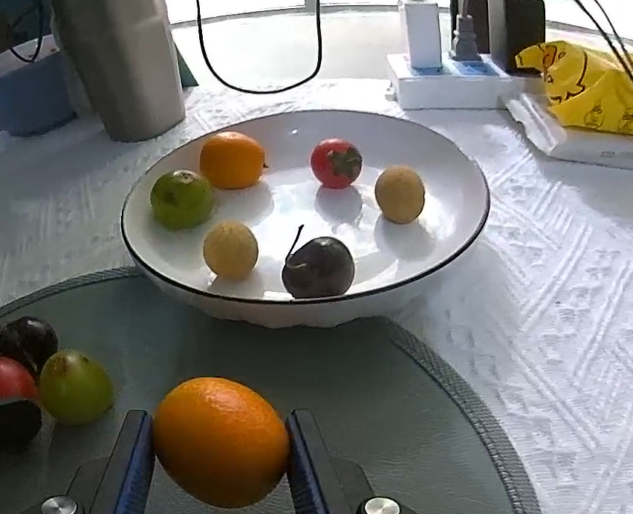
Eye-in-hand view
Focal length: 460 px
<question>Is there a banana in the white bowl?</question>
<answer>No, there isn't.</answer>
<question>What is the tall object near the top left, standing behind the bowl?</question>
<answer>It is a metallic grey cylindrical container, like a tumbler.</answer>
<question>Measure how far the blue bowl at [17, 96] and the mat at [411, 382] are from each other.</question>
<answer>A string stretched from the blue bowl at [17, 96] to the mat at [411, 382] would measure 0.412 m.</answer>
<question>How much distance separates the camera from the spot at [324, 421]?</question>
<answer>The depth of the spot at [324, 421] is 0.152 m.</answer>
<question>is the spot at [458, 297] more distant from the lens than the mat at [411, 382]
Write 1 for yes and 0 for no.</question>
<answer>1</answer>
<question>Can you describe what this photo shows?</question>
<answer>A gripper holds an orange fruit above a dark mat on a table with a white textured cloth. Behind it is a white bowl with a dark rim holding several small round fruits, and more fruits sit at the left edge. In the background are a metallic cylindrical container, a white power strip with things plugged in, and a yellow package.</answer>
